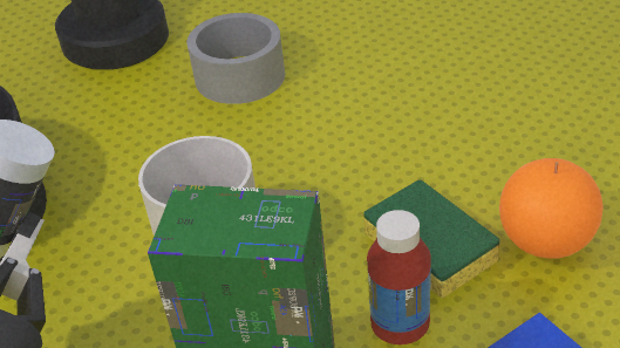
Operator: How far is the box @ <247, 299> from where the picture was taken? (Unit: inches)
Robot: approximately 21.9 in
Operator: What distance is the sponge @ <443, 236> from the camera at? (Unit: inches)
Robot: approximately 28.5 in
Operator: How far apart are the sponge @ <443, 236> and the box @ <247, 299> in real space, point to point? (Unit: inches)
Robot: approximately 8.8 in
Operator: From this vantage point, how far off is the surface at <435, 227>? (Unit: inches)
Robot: approximately 28.8 in
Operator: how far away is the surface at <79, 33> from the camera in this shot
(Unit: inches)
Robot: approximately 38.6 in
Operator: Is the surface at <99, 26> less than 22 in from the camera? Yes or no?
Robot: no
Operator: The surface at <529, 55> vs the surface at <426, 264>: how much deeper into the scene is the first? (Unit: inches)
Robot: approximately 12.4 in
